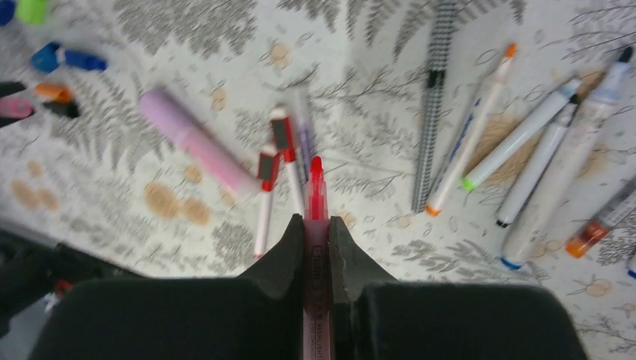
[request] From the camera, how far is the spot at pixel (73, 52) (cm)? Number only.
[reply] 26.6
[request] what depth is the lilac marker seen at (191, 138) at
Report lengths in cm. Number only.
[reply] 25.4
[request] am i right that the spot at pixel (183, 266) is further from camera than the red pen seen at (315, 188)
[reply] yes
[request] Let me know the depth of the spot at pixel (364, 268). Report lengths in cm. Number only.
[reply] 8.7
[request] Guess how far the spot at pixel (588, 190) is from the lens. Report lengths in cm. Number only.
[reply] 19.4
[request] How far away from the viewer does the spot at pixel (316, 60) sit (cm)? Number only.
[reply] 21.4
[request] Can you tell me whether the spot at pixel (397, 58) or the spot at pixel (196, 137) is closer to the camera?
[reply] spot at pixel (397, 58)
